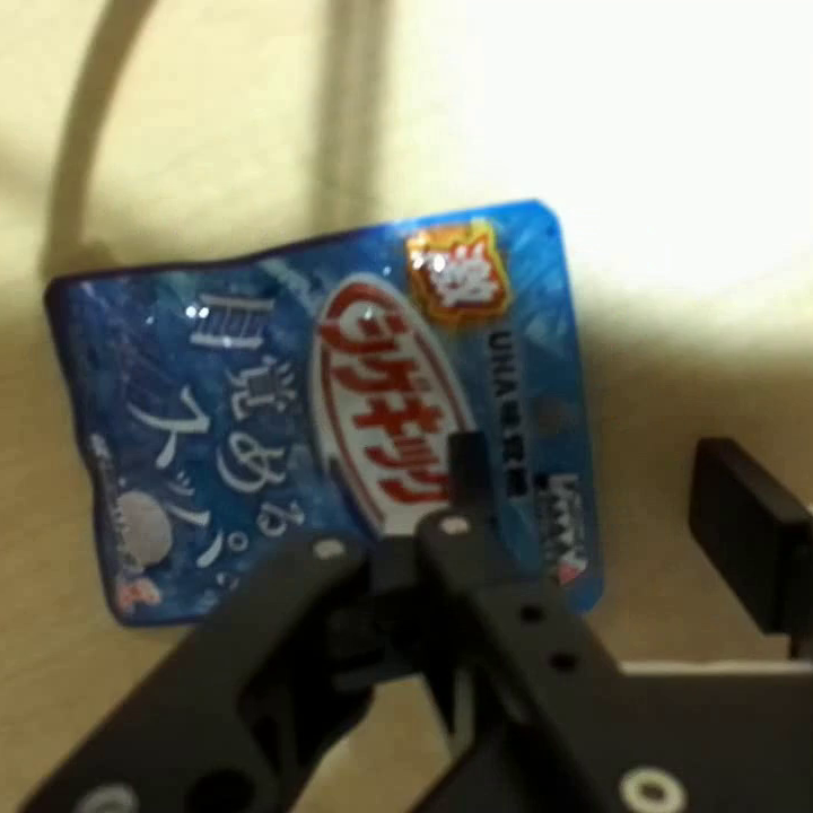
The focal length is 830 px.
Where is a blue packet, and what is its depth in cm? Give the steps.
Position in the image: (268, 418)
Edges: (92, 482), (584, 401)
Apparent size = sqrt((584 - 92)^2 + (482 - 401)^2) = 499 px
Real size ≈ 11.5 cm
Depth = focal length * real size / apparent size = 830 * 11.5 / 499 = 19.1 cm
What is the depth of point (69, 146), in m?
0.192
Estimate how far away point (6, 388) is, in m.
0.205
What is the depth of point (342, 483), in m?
0.183
